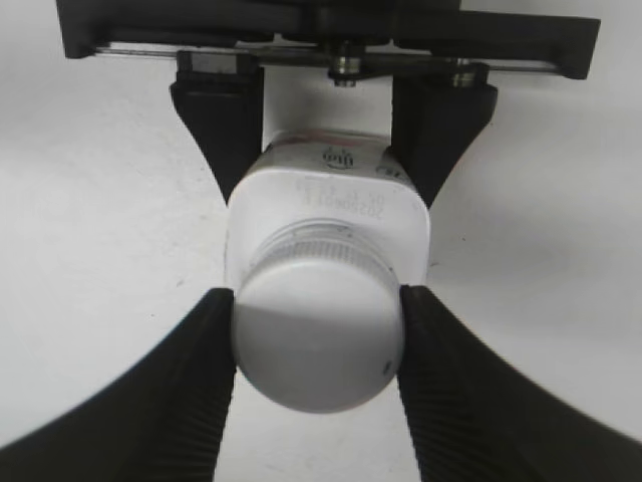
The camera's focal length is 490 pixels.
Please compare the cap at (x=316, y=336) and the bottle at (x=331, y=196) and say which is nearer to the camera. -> cap
